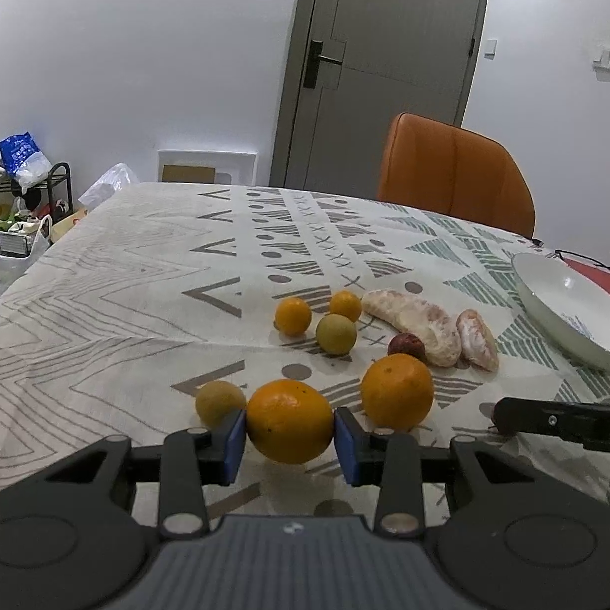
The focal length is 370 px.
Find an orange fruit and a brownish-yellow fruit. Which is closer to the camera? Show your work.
Orange fruit: at (288, 418), depth ≈ 13.6 cm
Brownish-yellow fruit: at (216, 398), depth ≈ 17.3 cm
Comparison: 13.6 < 17.3
Answer: orange fruit
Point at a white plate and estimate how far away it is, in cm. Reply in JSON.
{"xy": [587, 321], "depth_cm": 34.6}
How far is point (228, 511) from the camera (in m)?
0.145
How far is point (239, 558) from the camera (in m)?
0.051
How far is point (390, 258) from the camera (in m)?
0.367
